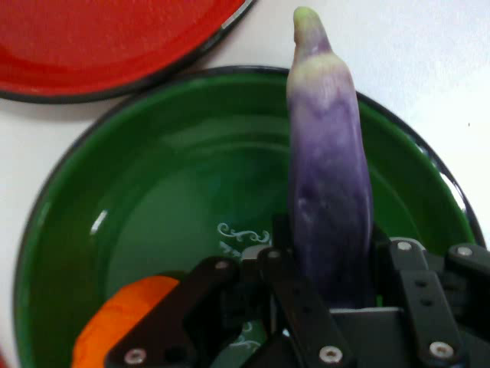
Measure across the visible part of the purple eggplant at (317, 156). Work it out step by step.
Real size ~ 2.5 cm
Edges: (290, 158), (364, 155)
Apparent size = sqrt((364 - 290)**2 + (158 - 155)**2) = 74 px
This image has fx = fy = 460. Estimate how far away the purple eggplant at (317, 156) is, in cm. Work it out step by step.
Distance = focal length * real size / apparent size = 460 * 2.5 / 74 = 15.5 cm
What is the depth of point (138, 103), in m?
0.22
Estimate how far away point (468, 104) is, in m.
0.23
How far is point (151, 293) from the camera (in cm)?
20.4
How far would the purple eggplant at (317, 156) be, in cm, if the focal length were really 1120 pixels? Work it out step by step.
Distance = focal length * real size / apparent size = 1120 * 2.5 / 74 = 37.8 cm
